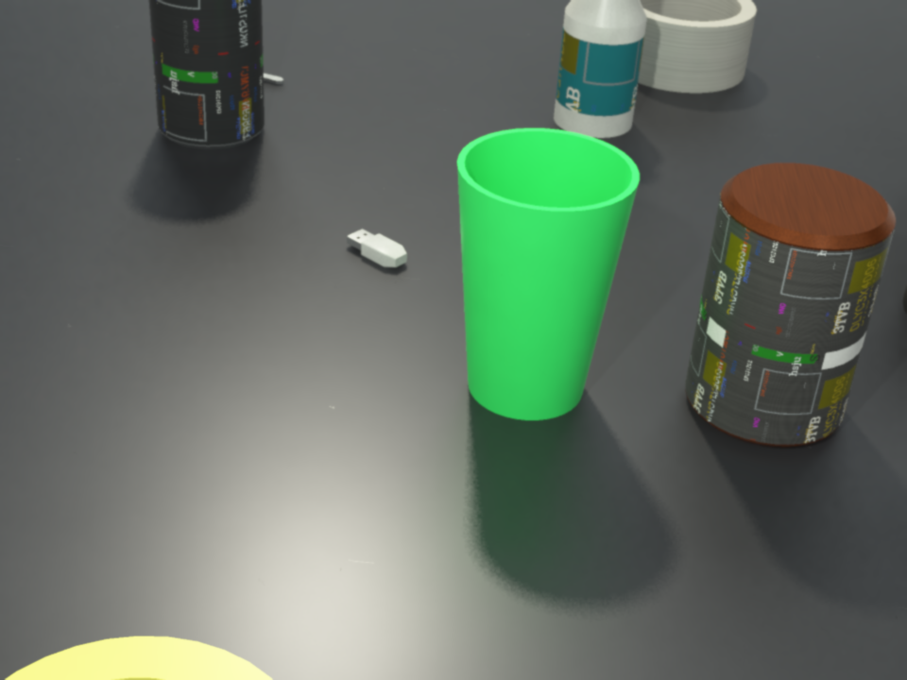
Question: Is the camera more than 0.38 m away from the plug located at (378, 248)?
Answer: Yes.

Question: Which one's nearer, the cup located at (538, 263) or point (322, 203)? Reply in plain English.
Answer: The cup located at (538, 263) and point (322, 203) differ in depth, and the closer of them is the cup located at (538, 263).

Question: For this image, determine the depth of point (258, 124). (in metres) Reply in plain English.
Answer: The camera is separated from point (258, 124) by 0.838 m.

